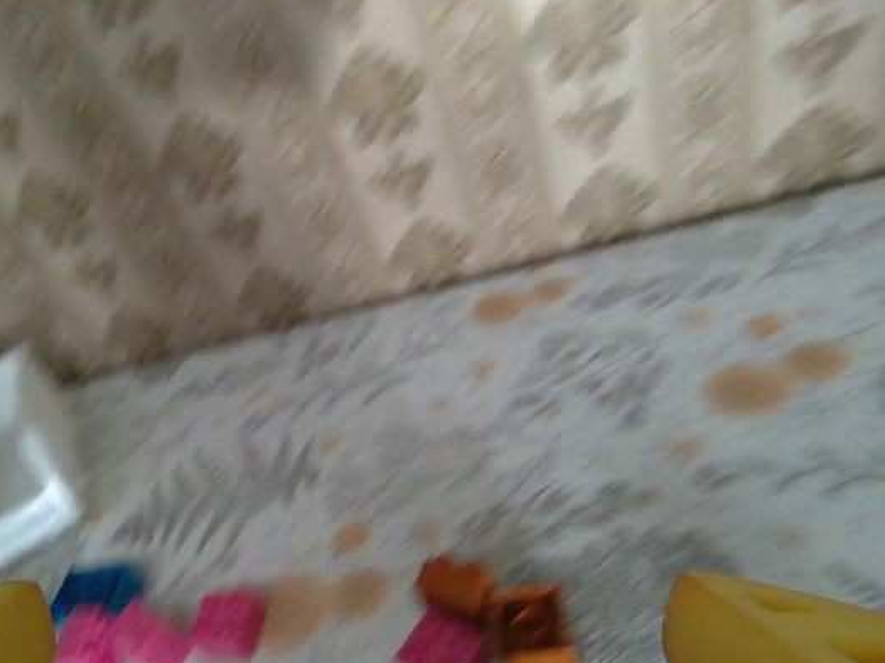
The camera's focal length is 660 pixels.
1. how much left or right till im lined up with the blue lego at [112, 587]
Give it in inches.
That's 5.6 inches to the left.
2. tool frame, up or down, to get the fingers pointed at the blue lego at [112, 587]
Move the gripper down.
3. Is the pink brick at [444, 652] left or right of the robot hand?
Hmm, right.
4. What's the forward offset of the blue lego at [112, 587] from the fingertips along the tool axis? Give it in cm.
22.9 centimeters in the pointing direction.
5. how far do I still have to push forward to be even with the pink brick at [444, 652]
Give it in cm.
14.1 centimeters along the approach axis.
